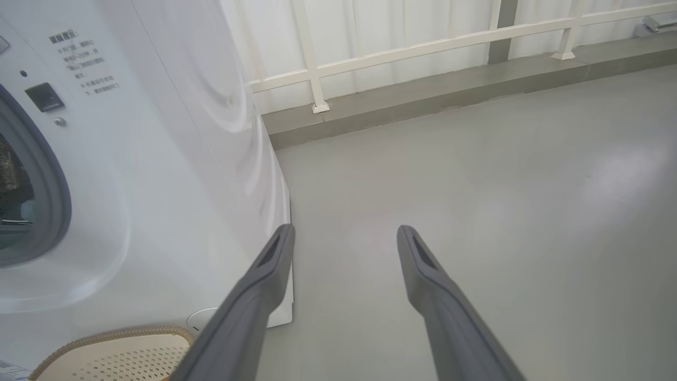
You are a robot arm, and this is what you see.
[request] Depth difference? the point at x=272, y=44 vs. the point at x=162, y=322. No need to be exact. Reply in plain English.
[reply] With the point at x=162, y=322 set to zero depth, the point at x=272, y=44 sits at 0.60 metres.
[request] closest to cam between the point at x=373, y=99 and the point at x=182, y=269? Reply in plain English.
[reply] Looking at the point at x=373, y=99 and the point at x=182, y=269, the camera sits closer to the point at x=182, y=269.
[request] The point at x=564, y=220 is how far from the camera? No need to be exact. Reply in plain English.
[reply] Measured from the camera, the point at x=564, y=220 is 0.59 metres away.
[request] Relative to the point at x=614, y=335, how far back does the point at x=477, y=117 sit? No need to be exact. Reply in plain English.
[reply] The depth gap between the point at x=614, y=335 and the farther point at x=477, y=117 is 0.62 metres.
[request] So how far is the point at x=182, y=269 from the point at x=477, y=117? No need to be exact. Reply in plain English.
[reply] Measured in 3D, the distance from the point at x=182, y=269 to the point at x=477, y=117 is 1.11 metres.
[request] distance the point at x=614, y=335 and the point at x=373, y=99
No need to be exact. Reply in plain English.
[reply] The vector from the point at x=614, y=335 to the point at x=373, y=99 has a length of 1.07 metres.
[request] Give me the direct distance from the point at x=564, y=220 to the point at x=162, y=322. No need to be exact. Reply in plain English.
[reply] Between the point at x=564, y=220 and the point at x=162, y=322, the distance is 0.85 metres.
